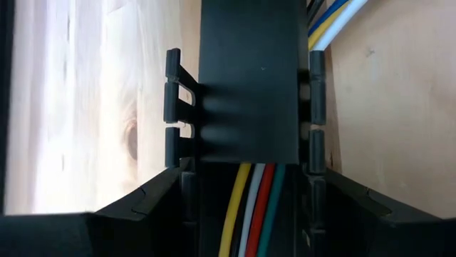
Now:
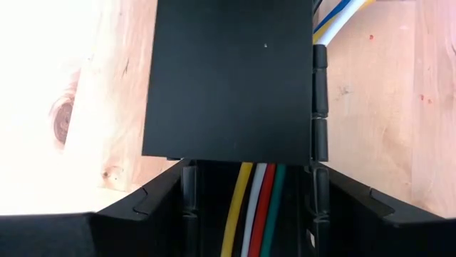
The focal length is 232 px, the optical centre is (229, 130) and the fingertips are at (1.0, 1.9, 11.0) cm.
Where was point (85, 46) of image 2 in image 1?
[136, 80]
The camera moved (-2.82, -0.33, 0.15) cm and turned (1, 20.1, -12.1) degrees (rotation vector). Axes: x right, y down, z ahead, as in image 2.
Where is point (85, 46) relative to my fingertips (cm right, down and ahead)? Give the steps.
Same point in image 1: (136, 80)
Lens distortion: small
Corrected for the turn = (136, 80) rotated by (-1, -20.1, 12.1) degrees = (39, 41)
Disparity in x = 39 - 85 = -46 px
Pixels from centre = 39 - 229 = -190 px
Depth = (focal length * move right - pixels from centre * move ahead) / disparity = (232 * (-2.82) - (-190) * 0.15) / (-46) = (-654.24 - (-28.5)) / (-46) = -625.74 / (-46) = 13.6 cm
Right of the camera ~ -8.6 cm
Down from the camera ~ -5.0 cm
From the fingertips = (right, down, depth) - fingertips = (-8.6, -5.0, 13.6) - (1.0, 1.9, 11.0) = (-9.6, -6.9, 2.6) cm
Between the fingers? no
